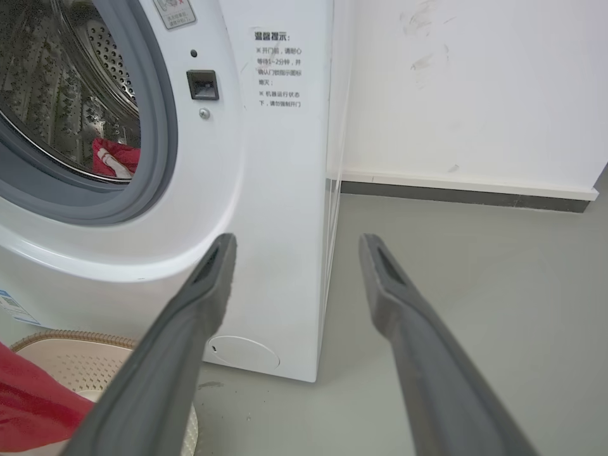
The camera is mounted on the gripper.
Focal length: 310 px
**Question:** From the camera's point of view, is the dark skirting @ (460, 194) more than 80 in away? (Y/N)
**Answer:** N

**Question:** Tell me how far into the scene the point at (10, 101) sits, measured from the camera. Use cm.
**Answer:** 48 cm or so.

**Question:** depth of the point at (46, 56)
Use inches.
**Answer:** Somewhere near 22 in.

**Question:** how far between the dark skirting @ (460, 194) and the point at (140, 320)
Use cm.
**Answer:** Best guess: 86 cm.

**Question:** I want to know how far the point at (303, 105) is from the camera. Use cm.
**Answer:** The depth is 22 cm.

